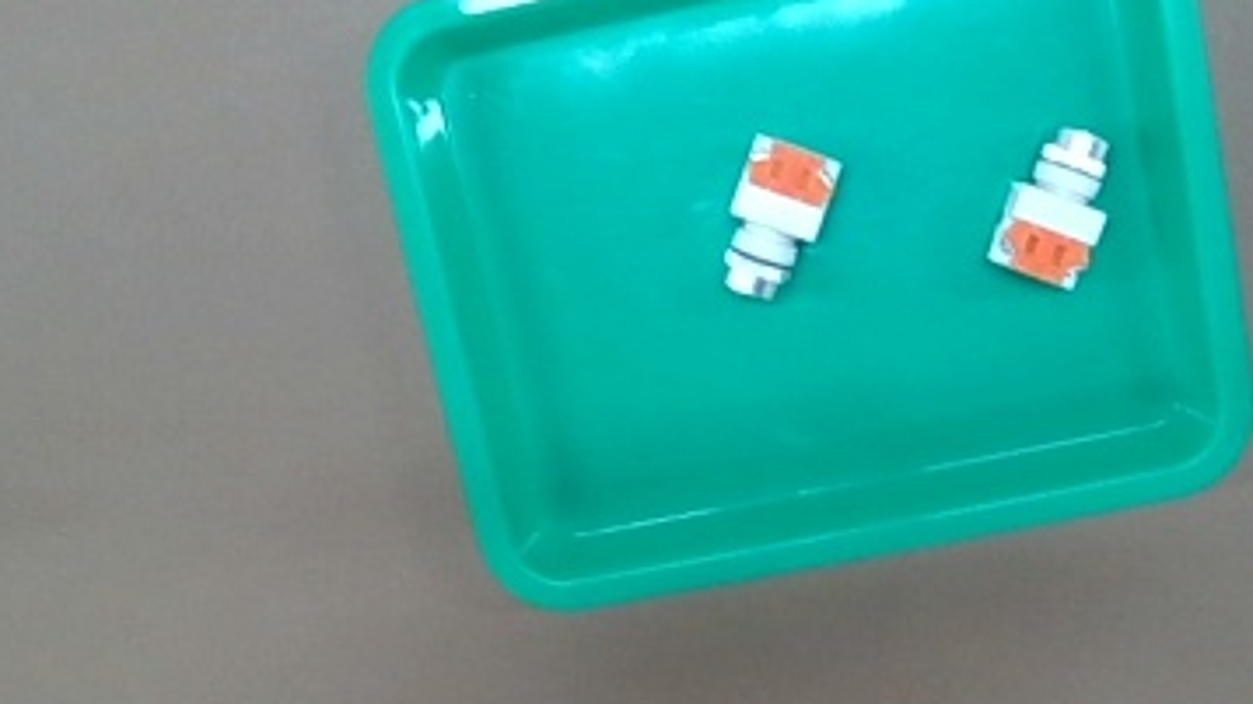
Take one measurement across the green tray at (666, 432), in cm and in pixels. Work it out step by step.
True span ≈ 33.0 cm
Edges: (426, 314), (1219, 156)
Span in the image = sqrt((1219 - 426)^2 + (314 - 156)^2) = 809 px
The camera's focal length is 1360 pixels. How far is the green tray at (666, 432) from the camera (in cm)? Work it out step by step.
Distance from the camera = focal length * true span / span in the image = 1360 * 33.0 / 809 = 55.5 cm
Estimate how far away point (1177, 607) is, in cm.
61.2
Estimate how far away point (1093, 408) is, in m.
0.593
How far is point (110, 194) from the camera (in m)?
0.595
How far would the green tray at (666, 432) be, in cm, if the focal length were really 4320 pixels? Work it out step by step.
Distance from the camera = focal length * true span / span in the image = 4320 * 33.0 / 809 = 176.2 cm
